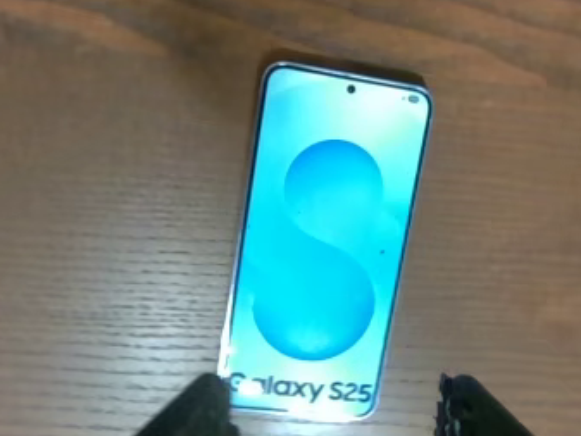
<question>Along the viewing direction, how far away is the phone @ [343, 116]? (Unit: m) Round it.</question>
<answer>0.22m</answer>
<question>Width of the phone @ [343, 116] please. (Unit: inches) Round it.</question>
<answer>3in</answer>
